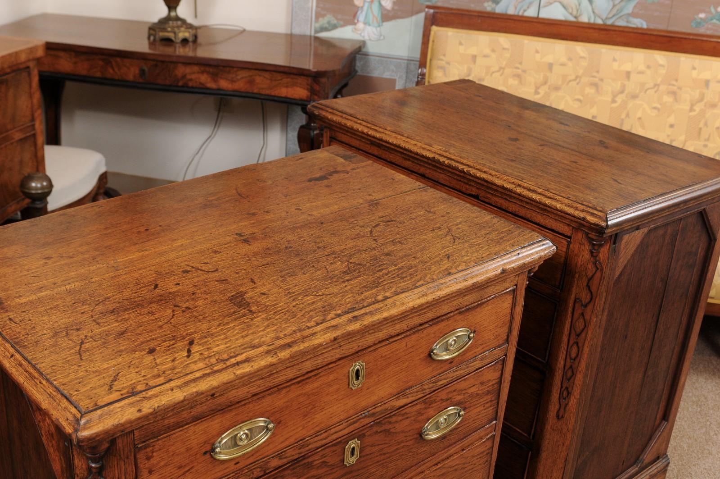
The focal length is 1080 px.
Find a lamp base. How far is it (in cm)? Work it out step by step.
Position in the image: (172, 29)
Opposite edges: (147, 29), (196, 30)
Size in the image = sqrt((196 - 147)^2 + (30 - 29)^2) = 49 px
True size ≈ 14.5 cm
Depth = focal length * true size / size in the image = 1080 * 14.5 / 49 = 319.6 cm
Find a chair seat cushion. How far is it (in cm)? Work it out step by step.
Position in the image: (71, 173)
Opposite edges: (47, 210), (87, 149)
Size in the image = sqrt((87 - 47)^2 + (210 - 149)^2) = 73 px
True size ≈ 19.0 cm
Depth = focal length * true size / size in the image = 1080 * 19.0 / 73 = 281.1 cm
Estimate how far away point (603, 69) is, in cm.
307.2
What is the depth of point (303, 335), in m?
1.779
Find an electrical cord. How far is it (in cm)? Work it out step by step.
Position in the image: (207, 139)
Opposite edges: (183, 180), (225, 99)
Size in the image = sqrt((225 - 183)^2 + (180 - 99)^2) = 91 px
True size ≈ 30.5 cm
Depth = focal length * true size / size in the image = 1080 * 30.5 / 91 = 362.0 cm
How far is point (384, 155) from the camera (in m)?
2.298
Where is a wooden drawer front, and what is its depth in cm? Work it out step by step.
Position in the image: (177, 74)
Opposite edges: (41, 61), (309, 88)
Size in the image = sqrt((309 - 41)^2 + (88 - 61)^2) = 269 px
True size ≈ 77.1 cm
Depth = focal length * true size / size in the image = 1080 * 77.1 / 269 = 309.5 cm
